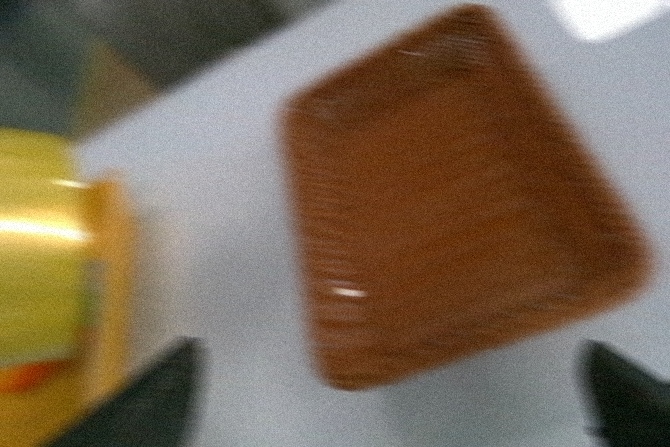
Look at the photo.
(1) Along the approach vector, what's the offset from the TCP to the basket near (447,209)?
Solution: 307 mm ahead.
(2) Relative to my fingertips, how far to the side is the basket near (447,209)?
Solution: It comes to 76 mm to the right.
